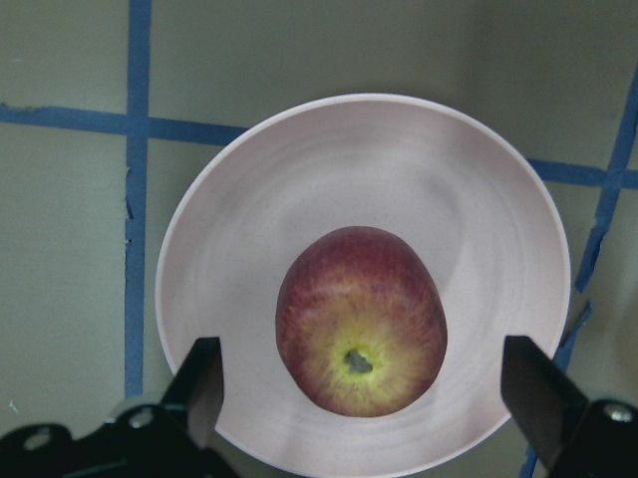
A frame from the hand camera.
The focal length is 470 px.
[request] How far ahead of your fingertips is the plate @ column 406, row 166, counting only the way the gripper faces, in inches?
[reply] 3.0
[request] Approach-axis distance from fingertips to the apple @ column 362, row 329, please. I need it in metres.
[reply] 0.015
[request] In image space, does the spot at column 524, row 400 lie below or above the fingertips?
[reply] below
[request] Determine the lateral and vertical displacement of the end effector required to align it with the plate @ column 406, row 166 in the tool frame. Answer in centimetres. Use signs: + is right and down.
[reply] [2.4, -5.8]
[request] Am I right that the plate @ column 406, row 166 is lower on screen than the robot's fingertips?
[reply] no
